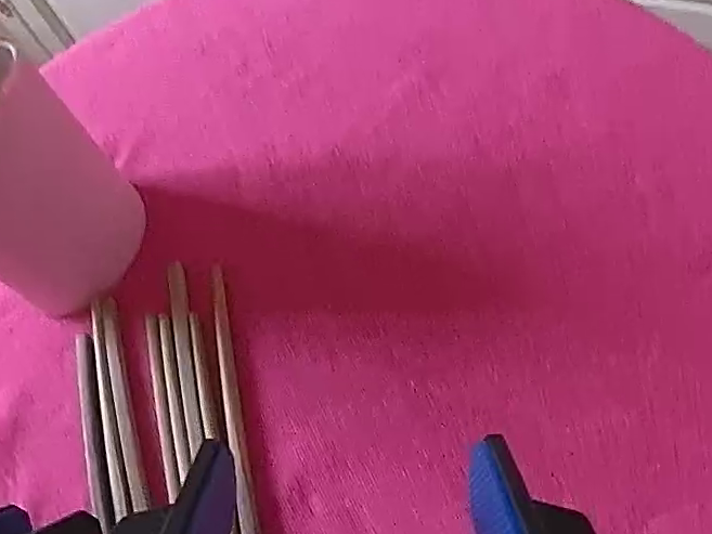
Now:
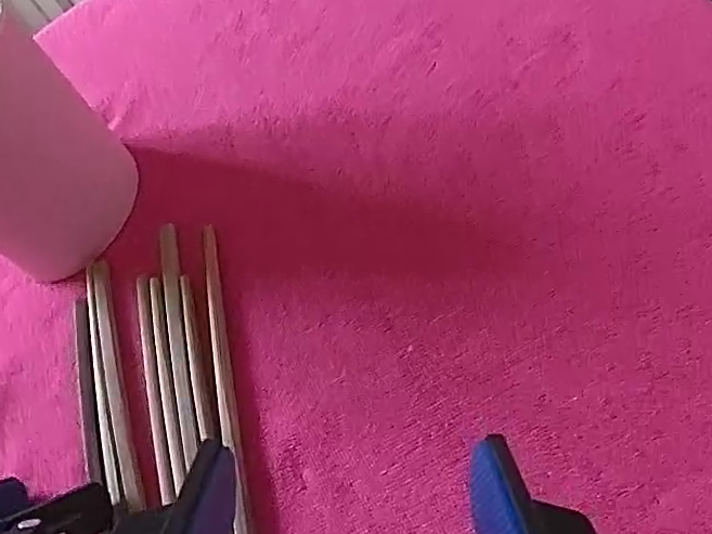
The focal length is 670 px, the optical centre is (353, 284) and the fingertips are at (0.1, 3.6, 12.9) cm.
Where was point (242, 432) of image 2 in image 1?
[250, 460]
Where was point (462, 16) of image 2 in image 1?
[461, 61]
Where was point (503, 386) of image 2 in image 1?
[502, 417]
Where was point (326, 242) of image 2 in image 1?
[331, 280]
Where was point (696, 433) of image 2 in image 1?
[685, 461]
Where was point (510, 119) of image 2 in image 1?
[508, 162]
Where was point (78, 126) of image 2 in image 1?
[88, 165]
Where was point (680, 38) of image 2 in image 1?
[670, 85]
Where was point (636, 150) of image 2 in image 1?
[629, 191]
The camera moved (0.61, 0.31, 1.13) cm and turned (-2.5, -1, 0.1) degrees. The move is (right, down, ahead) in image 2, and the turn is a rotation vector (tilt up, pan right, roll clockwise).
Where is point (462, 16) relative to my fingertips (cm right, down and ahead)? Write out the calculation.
Same point in image 1: (461, 61)
Lens distortion: too large to triangulate
Estimated depth ≈ 28.9 cm
Right of the camera ≈ 5.0 cm
Down from the camera ≈ -12.4 cm
From the fingertips = (right, down, depth) − fingertips = (5.0, -12.4, 28.9) − (0.1, 3.6, 12.9) = (4.9, -16.0, 16.0) cm
Would closing now pinch that exact spot? no
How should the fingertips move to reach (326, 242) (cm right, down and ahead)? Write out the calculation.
Same point in image 1: (331, 280)
Lens distortion: small
Without the rotation = (331, 280) rotated by (2.5, 1, -0.1) degrees = (343, 251)
Disparity in x = 343 − 326 = 17 px
Pixels from centre = 343 − 353 = -10 px
Depth = (focal length × move right − pixels from centre × move ahead) / disparity = (670 × 0.61 − (-10) × 1.13) / 17 = (408.7 − (-11.3)) / 17 = 420 / 17 = 24.7 cm
Right of the camera = (x − centre x) × depth / focal length = (326 − 353) × 24.7 / 670 = -1.0 cm
Down from the camera = (y − centre y) × depth / focal length = (242 − 284) × 24.7 / 670 = -1.5 cm
From the fingertips = (right, down, depth) − fingertips = (-1.0, -1.5, 24.7) − (0.1, 3.6, 12.9) = (-1.1, -5.1, 11.8) cm
Would closing now pinch that exact spot? no
